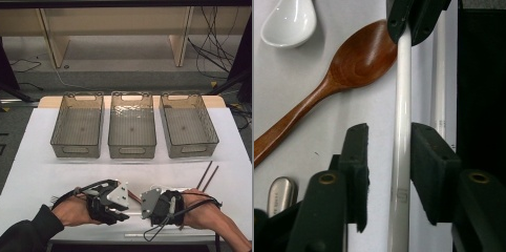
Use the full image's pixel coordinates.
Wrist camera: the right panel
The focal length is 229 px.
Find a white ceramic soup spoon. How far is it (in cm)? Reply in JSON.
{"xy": [289, 21], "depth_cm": 18.2}
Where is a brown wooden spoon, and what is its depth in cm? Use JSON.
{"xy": [321, 95], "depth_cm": 16.8}
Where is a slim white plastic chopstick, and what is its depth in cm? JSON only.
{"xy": [402, 130], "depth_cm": 9.1}
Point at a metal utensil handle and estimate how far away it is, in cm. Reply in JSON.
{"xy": [280, 192], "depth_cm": 15.8}
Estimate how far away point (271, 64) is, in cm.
18.8
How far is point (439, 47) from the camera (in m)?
0.187
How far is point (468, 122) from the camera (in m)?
0.215
